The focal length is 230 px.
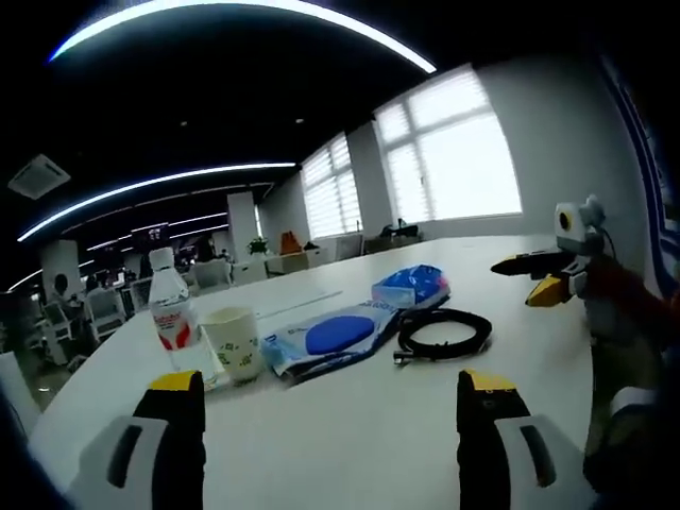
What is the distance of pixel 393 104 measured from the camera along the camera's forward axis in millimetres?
2490

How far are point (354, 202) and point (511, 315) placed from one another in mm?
3491

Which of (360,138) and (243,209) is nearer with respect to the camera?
(360,138)

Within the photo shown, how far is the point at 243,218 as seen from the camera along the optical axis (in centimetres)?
488.4

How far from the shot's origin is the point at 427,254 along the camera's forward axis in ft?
3.349

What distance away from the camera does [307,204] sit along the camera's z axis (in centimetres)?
471.8

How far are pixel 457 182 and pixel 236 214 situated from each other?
14.950ft

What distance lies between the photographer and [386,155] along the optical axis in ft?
9.335

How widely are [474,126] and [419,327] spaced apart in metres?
2.544

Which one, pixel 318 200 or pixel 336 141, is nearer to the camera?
pixel 336 141

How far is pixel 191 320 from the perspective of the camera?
214mm

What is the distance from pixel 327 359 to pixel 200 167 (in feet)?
14.393

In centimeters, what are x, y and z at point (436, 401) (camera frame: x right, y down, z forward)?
(9.0, 11.9, 16.2)

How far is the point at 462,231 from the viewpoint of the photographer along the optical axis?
7.034 feet

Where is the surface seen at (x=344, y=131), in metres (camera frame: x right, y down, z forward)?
(0.147, -2.358, 3.341)

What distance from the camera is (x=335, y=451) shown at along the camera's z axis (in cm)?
13.0

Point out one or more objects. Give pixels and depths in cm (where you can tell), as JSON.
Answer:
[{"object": "printed paper cup", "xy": [235, 342], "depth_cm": 23.4}, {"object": "blue disc", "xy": [329, 338], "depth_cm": 30.5}, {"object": "water bottle", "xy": [170, 308]}, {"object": "coiled black cable", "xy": [444, 333]}, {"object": "white table", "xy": [351, 445], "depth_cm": 13.4}, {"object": "blue bag", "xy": [412, 285], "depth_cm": 36.3}]

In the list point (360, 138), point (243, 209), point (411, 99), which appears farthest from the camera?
point (243, 209)
